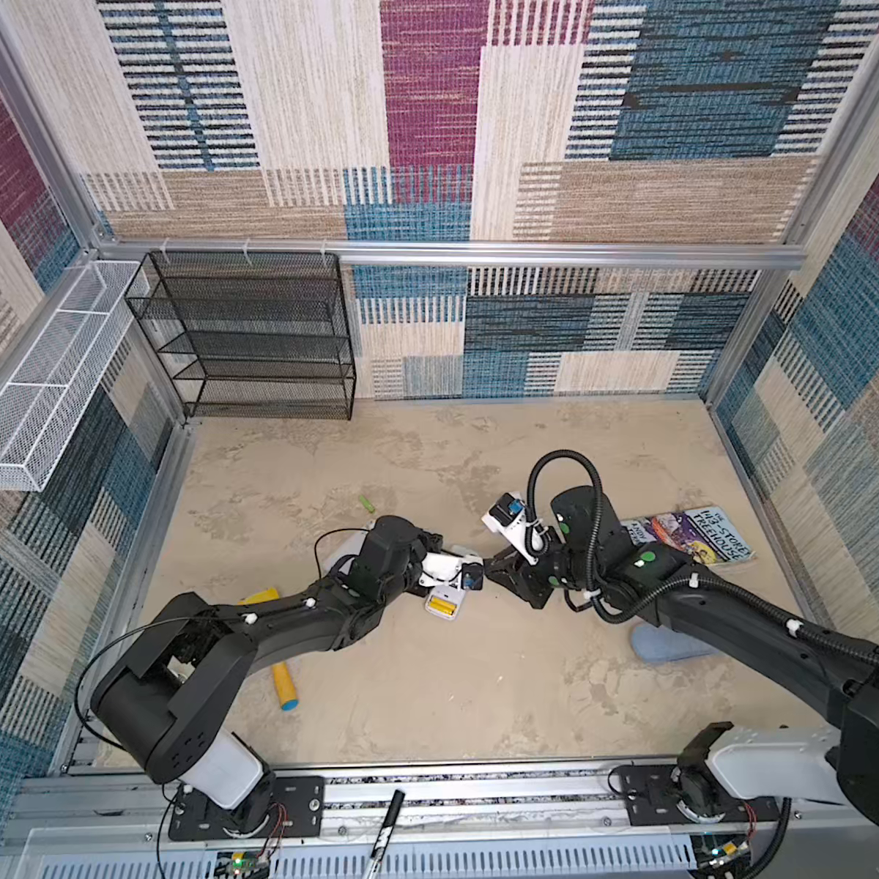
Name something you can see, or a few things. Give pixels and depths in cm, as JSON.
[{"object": "black wire shelf rack", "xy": [236, 335], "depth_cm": 113.0}]
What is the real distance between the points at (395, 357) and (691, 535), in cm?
67.2
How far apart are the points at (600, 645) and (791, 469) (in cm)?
50.1
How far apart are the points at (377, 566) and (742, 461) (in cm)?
88.8
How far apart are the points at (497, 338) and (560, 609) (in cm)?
55.9
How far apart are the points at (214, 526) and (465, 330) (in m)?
0.625
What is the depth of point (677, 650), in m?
0.856
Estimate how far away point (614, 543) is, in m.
0.645
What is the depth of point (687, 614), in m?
0.555
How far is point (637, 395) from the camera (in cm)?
128.6
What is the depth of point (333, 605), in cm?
62.8
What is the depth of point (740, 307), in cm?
110.2
